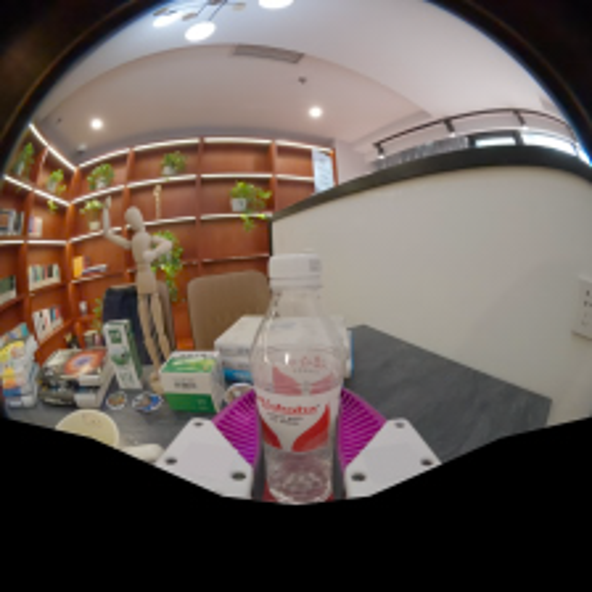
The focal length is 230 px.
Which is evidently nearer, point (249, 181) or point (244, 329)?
point (244, 329)

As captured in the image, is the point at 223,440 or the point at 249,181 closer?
the point at 223,440

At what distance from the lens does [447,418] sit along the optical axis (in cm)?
23.8

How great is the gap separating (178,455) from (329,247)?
78.0 centimetres

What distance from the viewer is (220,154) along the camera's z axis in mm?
2086

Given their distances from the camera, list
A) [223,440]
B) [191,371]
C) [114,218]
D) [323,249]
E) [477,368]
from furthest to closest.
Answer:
[114,218], [323,249], [477,368], [191,371], [223,440]

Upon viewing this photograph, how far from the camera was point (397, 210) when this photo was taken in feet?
1.593

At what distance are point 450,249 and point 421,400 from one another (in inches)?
11.27

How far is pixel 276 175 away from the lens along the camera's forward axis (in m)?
2.199

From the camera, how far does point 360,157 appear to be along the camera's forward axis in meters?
2.549

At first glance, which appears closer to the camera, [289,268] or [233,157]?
[289,268]

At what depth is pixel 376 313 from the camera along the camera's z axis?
61.5 centimetres

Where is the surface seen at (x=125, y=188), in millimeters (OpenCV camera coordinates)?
(-1708, -1059, 1619)

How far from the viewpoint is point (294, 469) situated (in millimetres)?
112

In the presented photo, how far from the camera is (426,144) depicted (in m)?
1.701

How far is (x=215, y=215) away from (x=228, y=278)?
54.60 inches

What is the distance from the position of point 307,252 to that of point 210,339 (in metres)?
0.561

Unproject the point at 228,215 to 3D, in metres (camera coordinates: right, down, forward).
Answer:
(-0.666, -0.780, 2.099)

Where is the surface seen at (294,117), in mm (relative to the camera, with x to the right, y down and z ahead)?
(-23, -1848, 1873)

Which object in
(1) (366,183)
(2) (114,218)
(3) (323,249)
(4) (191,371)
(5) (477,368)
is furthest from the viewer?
(2) (114,218)

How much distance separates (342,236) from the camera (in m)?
0.713

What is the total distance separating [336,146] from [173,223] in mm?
2106

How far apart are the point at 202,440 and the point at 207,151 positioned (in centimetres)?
269.2
